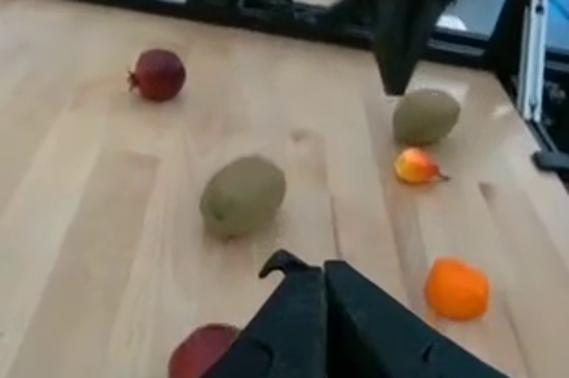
Please work out how wide the red fruit seen at (158,73) is. I need it in centimetres.
Answer: 4.6 centimeters.
please estimate depth for the red fruit seen at (158,73)
I need it in centimetres.
Answer: 53.6 centimeters.
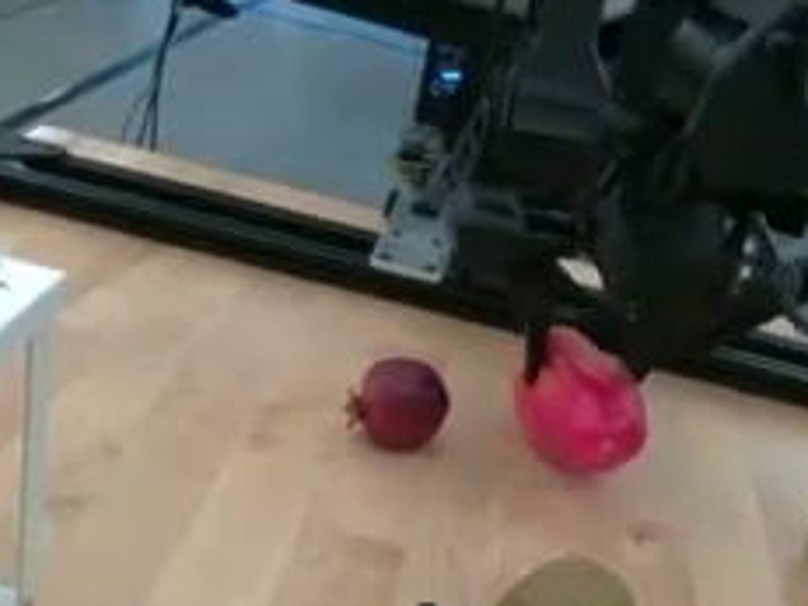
please estimate depth for the red fruit seen at (397,401)
I need it in centimetres.
Answer: 58.2 centimeters.
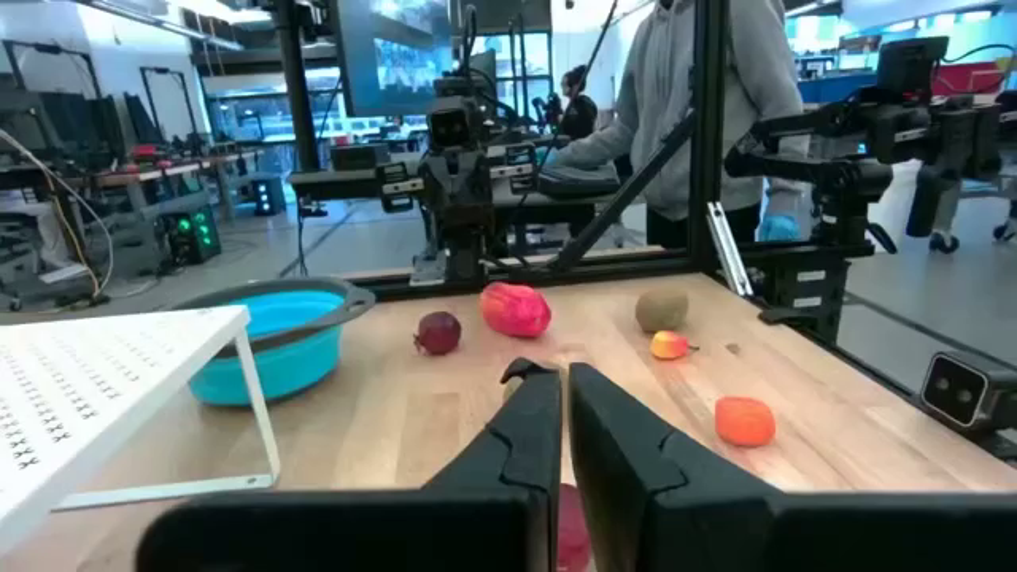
please estimate depth for the blue bowl seen at (312,296)
I need it in centimetres.
Answer: 59.2 centimeters.
